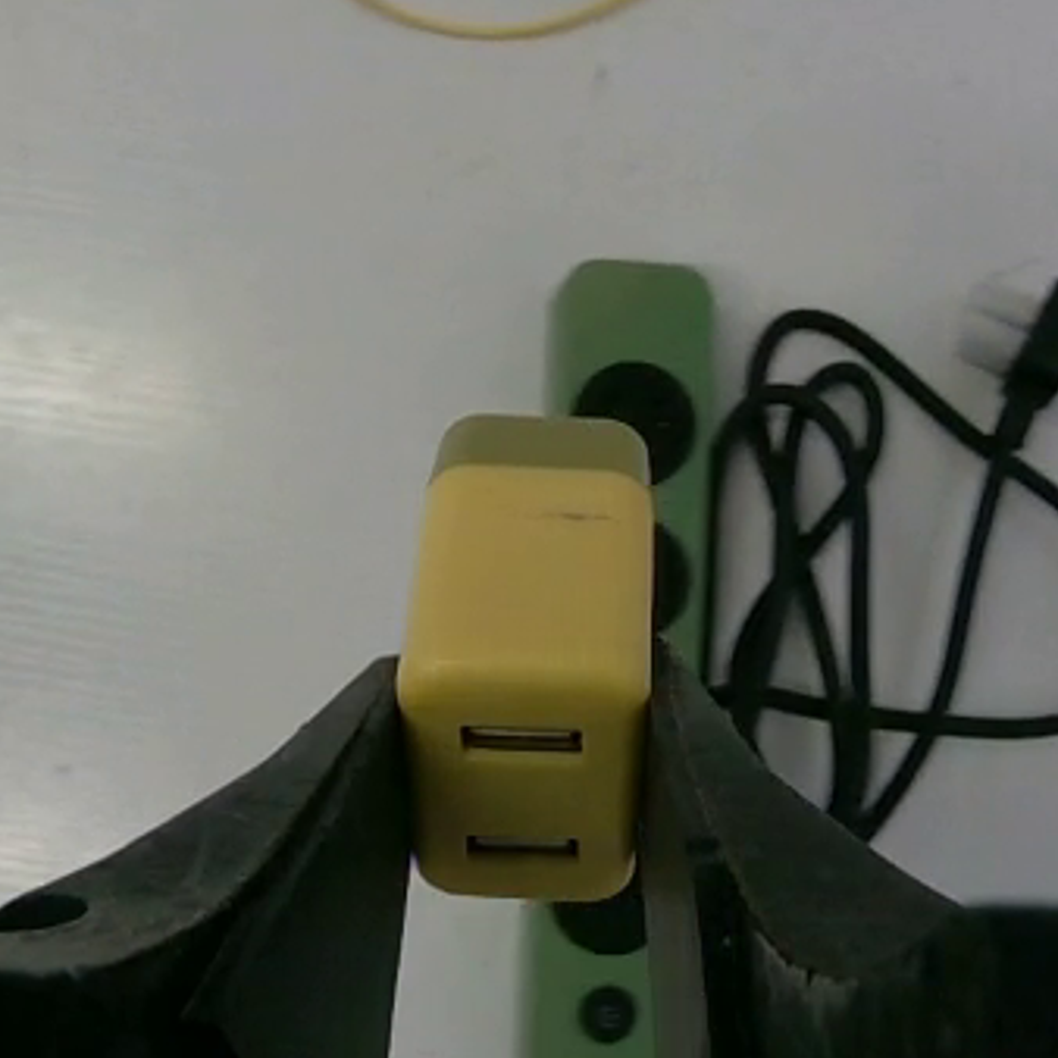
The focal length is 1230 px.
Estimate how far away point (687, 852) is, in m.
0.09
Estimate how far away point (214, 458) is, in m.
0.37
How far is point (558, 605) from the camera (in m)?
0.13
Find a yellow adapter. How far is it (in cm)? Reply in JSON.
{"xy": [527, 630], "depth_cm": 12.4}
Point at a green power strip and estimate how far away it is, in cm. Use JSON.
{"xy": [630, 323], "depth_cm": 35.8}
